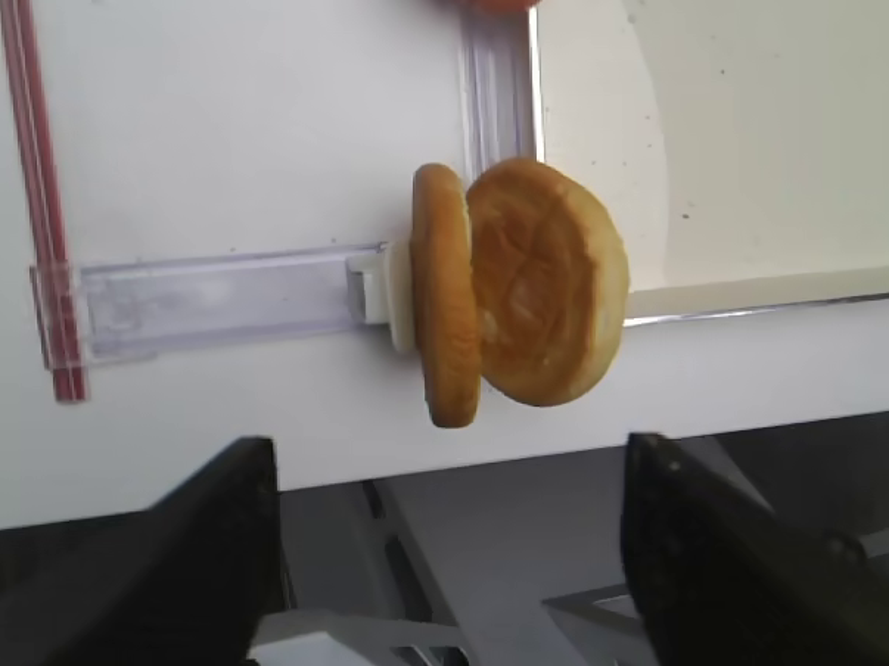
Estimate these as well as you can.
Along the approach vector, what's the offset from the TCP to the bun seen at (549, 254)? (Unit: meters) Something like 0.129 meters.
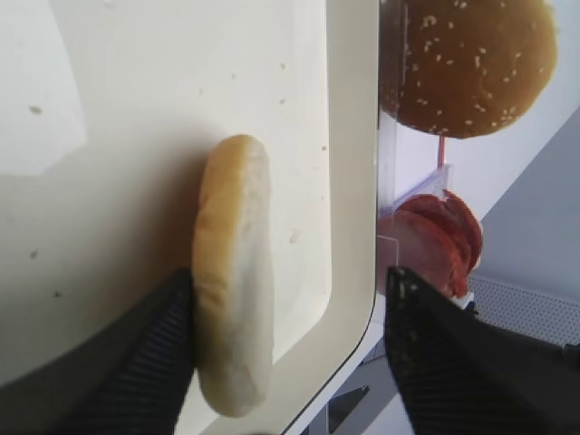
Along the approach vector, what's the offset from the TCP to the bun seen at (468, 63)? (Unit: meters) Something like 0.113 meters.
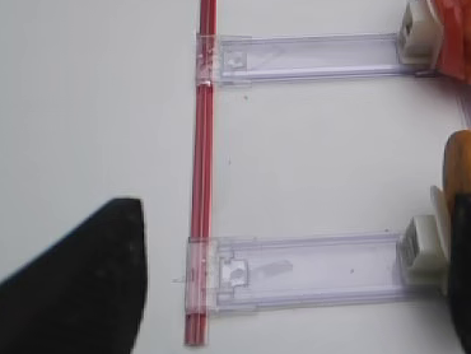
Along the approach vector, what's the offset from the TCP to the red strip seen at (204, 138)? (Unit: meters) Something like 0.238 meters.
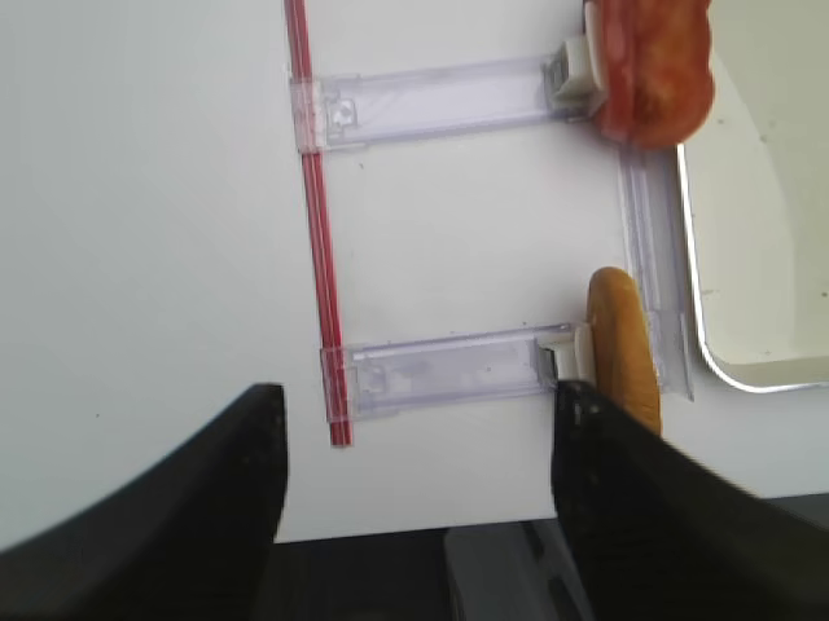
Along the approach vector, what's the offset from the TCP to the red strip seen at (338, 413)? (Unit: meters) Something like 0.185 meters.
